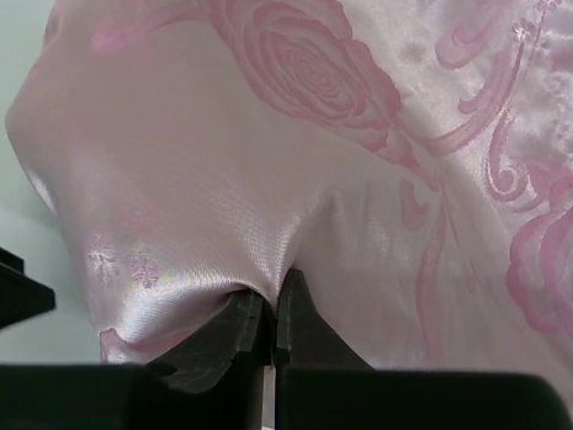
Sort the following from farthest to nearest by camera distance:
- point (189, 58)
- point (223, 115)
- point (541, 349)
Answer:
point (541, 349) > point (189, 58) > point (223, 115)

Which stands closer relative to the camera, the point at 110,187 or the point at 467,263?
the point at 110,187

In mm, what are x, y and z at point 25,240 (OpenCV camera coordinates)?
(-198, 20, 367)

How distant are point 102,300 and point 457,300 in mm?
183

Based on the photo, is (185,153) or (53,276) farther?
(53,276)

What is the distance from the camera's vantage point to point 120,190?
0.15m

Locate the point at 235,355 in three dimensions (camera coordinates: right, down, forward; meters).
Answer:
(-0.009, 0.024, 0.082)

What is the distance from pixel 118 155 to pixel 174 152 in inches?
0.72

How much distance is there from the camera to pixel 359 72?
0.27 m

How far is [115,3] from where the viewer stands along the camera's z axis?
0.696 feet

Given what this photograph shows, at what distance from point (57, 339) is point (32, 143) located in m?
0.23

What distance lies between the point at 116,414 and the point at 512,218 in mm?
267

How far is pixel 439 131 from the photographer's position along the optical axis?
0.27 m

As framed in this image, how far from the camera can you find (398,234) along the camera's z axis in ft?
0.78

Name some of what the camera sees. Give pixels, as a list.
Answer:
- mat [297, 134]

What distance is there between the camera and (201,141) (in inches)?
6.40

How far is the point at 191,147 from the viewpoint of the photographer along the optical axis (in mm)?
160

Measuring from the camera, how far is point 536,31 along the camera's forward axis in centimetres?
26.9
